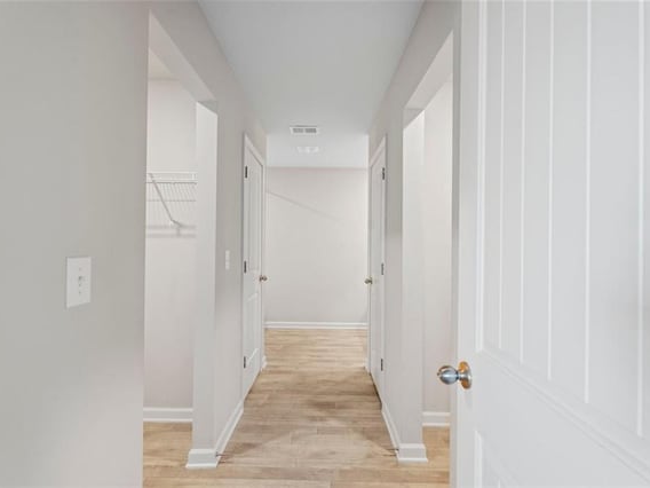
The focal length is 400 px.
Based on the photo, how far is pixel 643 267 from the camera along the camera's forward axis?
452mm

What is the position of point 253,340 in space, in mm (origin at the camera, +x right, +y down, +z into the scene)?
(-654, 883, 3673)

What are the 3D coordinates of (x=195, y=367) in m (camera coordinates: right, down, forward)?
(-0.75, 0.71, 2.31)

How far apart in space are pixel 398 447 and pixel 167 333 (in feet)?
5.74

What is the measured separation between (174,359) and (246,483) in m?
1.09

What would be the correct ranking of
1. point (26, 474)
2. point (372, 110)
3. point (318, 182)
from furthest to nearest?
1. point (318, 182)
2. point (372, 110)
3. point (26, 474)

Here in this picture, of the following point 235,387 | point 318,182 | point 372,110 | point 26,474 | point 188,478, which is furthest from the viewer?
point 318,182

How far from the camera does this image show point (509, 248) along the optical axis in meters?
0.75

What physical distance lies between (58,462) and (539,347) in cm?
107

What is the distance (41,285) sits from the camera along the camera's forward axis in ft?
2.85

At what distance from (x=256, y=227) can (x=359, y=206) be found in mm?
2758

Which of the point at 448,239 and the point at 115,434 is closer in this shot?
the point at 115,434

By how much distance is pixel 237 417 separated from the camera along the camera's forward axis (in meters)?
2.90

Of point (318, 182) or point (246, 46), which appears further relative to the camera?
point (318, 182)

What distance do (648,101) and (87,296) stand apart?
1171mm

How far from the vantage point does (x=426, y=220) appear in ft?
9.89

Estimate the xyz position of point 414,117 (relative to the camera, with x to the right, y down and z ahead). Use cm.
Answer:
(55, -77, 247)

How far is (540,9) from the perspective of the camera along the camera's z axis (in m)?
0.65

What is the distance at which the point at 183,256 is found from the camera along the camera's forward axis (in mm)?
2919

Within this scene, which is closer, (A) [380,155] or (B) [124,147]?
(B) [124,147]

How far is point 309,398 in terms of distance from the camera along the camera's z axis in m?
3.40

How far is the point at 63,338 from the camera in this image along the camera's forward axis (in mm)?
949

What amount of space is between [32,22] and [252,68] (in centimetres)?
201
